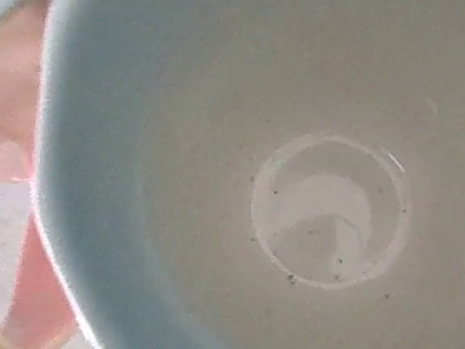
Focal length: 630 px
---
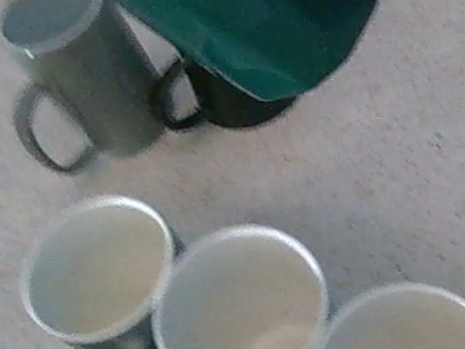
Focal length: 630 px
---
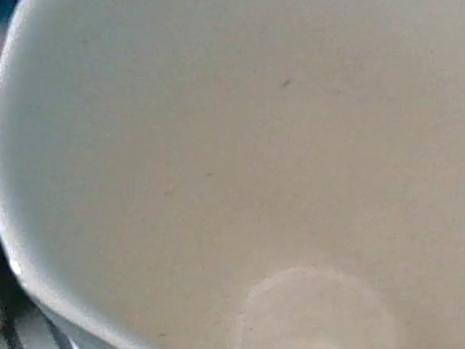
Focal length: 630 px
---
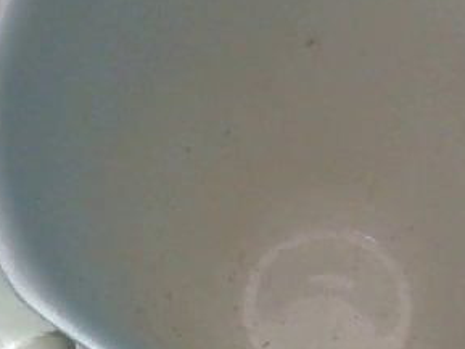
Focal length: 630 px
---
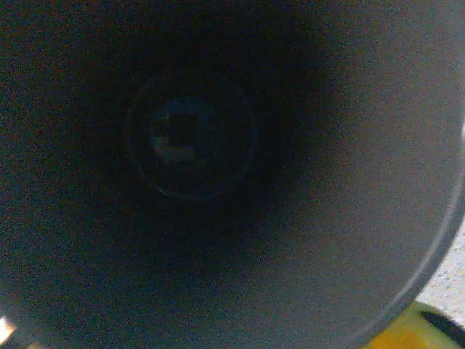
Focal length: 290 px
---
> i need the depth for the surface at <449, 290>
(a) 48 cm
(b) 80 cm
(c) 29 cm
(c)
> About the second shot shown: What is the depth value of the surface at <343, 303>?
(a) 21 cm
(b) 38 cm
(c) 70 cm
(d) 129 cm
(b)
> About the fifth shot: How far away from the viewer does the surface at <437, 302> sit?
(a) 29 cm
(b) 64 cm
(a)
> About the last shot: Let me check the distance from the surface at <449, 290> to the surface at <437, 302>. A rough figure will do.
2 cm
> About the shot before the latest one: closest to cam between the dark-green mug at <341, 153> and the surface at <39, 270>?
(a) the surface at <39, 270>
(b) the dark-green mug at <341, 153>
(a)
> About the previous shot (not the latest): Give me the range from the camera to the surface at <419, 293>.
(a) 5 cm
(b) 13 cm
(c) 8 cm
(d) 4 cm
(b)
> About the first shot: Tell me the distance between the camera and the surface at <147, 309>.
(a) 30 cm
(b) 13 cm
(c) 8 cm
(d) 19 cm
(c)
